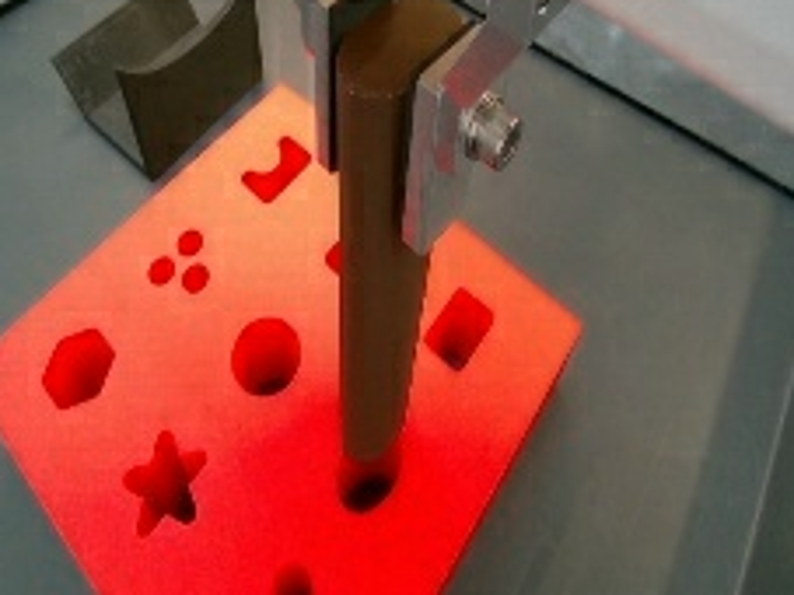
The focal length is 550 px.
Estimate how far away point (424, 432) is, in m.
0.261
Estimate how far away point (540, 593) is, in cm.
27.5
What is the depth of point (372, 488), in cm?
28.4
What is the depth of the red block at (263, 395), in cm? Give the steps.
Real size: about 22.5 cm
Edges: (115, 232), (440, 590)
Apparent size = sqrt((440 - 115)^2 + (590 - 232)^2) = 484 px
Distance = focal length * real size / apparent size = 550 * 22.5 / 484 = 25.6 cm
